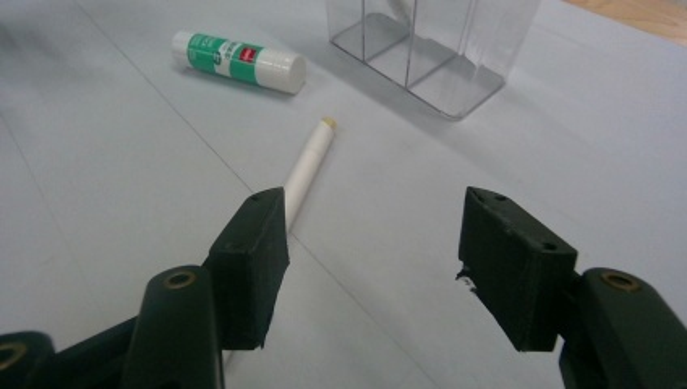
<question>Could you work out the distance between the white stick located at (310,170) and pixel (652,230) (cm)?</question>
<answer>The distance separating the white stick located at (310,170) and pixel (652,230) is roughly 17.7 cm.</answer>
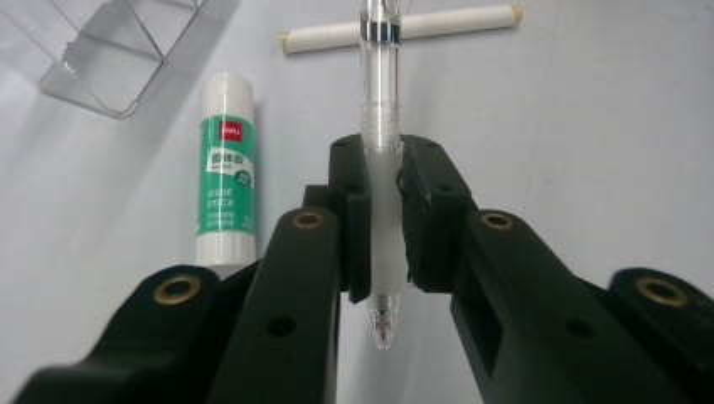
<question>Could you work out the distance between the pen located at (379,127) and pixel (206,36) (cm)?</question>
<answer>The distance separating the pen located at (379,127) and pixel (206,36) is roughly 17.6 cm.</answer>
